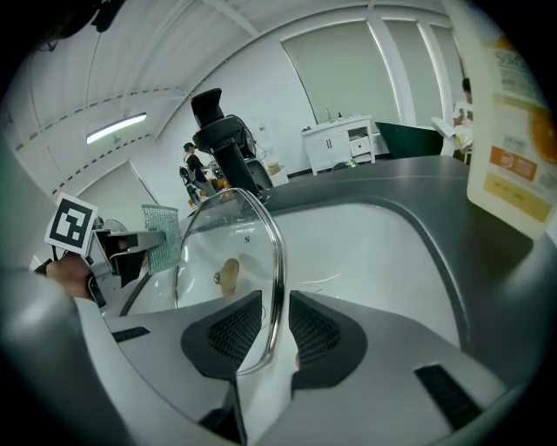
> Of pixel (323, 166) and pixel (295, 218), which is a longer way from the camera?
pixel (323, 166)
> farther from camera: pixel (269, 110) or pixel (157, 221)?
pixel (269, 110)
> Using depth, how far is pixel (323, 166) from pixel (243, 177) (metres)? A rough figure will do. Number only.
2.0
> Report the depth value at pixel (337, 120). Use metres. A rough figure will do. Number only.
1.7
> What's the depth to pixel (164, 192) (metres)? A rough figure will do. Number only.
2.9
